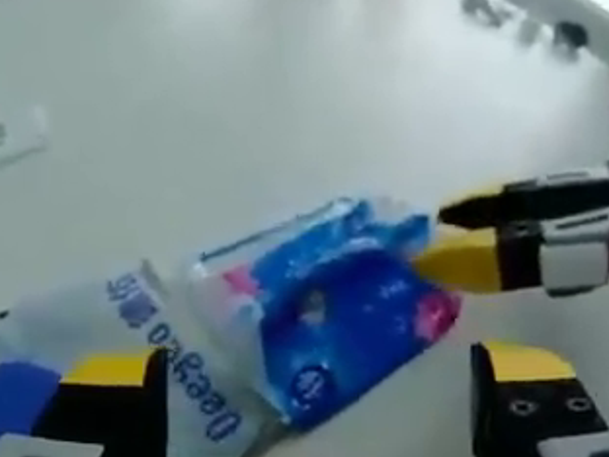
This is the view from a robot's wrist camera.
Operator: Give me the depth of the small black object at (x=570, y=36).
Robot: 104.2cm
